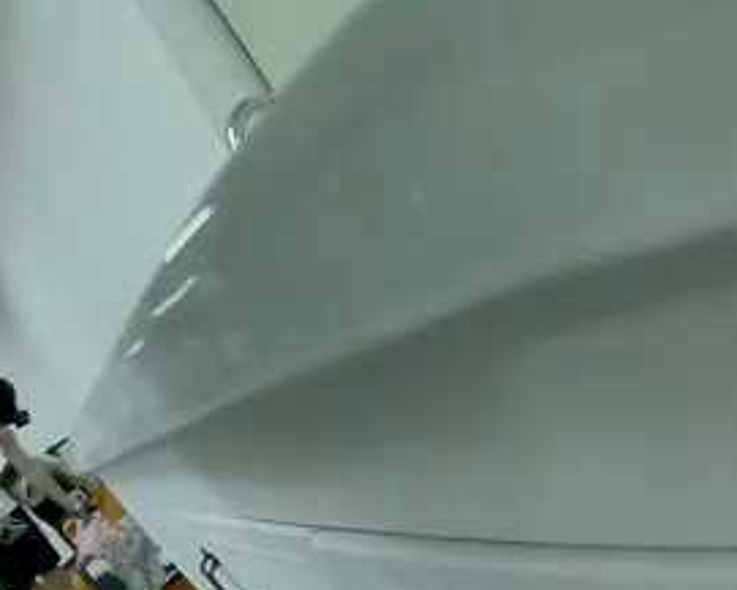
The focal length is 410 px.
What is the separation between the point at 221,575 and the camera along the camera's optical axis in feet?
1.351

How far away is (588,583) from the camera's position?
10.9 centimetres

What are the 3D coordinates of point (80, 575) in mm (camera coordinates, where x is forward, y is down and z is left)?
(751, 647, 757)

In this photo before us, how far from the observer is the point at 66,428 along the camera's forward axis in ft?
10.159

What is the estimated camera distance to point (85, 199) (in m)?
1.251

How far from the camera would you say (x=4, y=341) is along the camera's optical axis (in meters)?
3.053

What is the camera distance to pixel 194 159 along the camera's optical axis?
2.885ft

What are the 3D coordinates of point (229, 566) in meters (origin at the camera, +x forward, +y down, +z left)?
(0.377, 0.293, 0.162)

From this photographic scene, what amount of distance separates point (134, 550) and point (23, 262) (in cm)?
195.8

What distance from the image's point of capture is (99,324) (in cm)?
159.5

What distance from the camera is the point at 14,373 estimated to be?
3.031 meters

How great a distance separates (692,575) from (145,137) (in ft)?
3.841

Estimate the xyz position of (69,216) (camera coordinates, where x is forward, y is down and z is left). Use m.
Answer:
(1.376, -0.348, 1.068)

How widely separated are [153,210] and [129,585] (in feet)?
3.183

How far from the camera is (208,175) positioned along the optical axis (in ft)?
2.869
